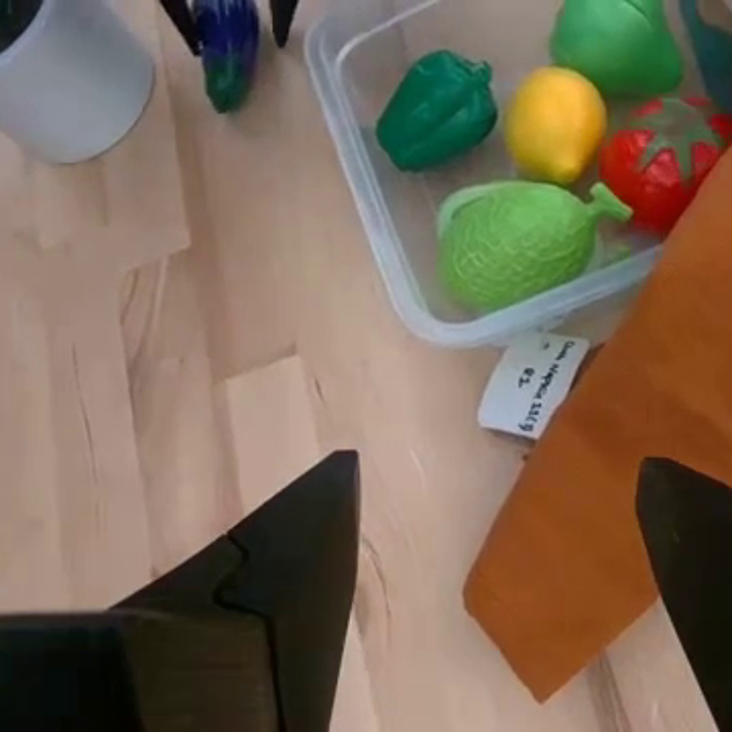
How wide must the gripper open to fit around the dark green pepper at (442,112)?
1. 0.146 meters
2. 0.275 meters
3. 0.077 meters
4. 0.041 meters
4

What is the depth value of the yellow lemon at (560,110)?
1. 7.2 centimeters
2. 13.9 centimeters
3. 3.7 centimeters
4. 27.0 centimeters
4

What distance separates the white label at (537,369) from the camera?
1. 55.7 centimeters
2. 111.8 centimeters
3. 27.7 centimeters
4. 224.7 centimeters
3

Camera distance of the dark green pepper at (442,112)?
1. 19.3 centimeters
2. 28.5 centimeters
2

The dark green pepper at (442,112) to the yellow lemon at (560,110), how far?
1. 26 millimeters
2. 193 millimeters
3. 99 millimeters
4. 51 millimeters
4

